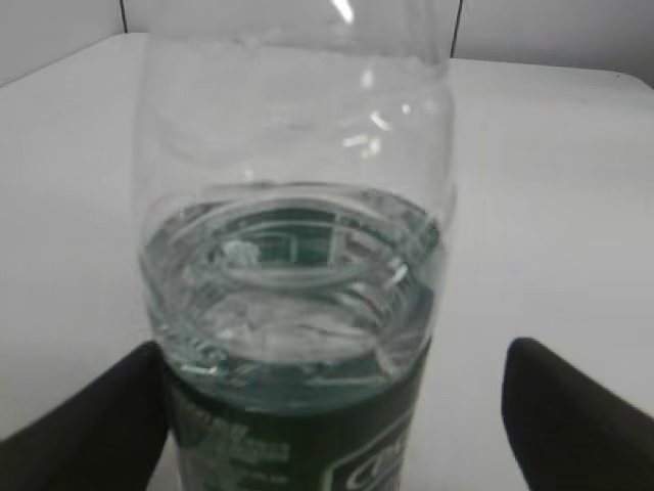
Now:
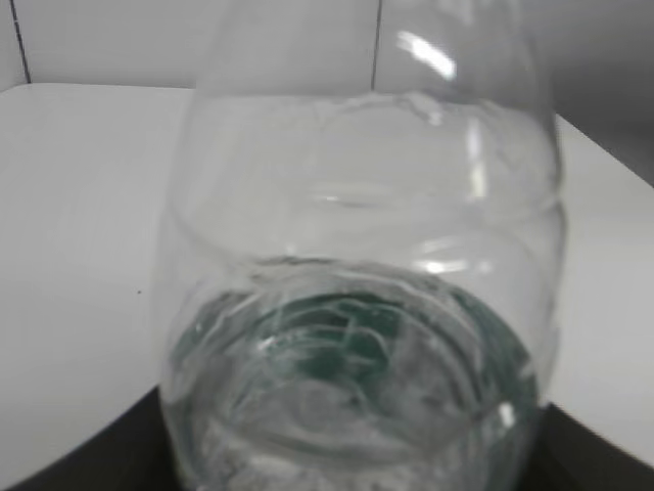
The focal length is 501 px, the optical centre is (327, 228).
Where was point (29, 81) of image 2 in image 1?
[125, 31]
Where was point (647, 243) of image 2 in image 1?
out of view
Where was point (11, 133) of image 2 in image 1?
[115, 78]
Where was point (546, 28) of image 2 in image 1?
out of view
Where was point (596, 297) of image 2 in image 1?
out of view
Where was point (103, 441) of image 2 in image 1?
on the gripper
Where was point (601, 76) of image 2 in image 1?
out of view
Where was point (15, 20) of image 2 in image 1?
out of view
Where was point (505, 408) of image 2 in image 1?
on the gripper
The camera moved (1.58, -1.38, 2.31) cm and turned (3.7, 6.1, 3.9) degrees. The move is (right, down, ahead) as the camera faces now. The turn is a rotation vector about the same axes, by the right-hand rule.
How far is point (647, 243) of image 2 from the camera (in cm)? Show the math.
Match in image 1: out of view, so can't triangulate
Estimated depth ≈ 31.5 cm
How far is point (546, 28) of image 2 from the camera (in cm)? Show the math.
Match in image 1: out of view, so can't triangulate
Estimated depth ≈ 55.2 cm
